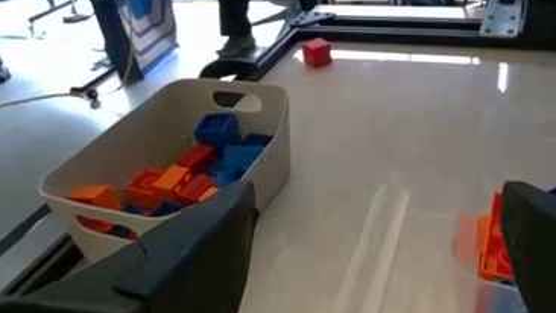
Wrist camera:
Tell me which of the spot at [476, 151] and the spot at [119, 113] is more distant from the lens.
the spot at [119, 113]

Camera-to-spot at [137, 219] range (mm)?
approximately 337 millimeters

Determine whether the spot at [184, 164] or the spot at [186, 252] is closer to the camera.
the spot at [186, 252]

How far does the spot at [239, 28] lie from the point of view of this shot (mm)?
approximately 3008 millimeters

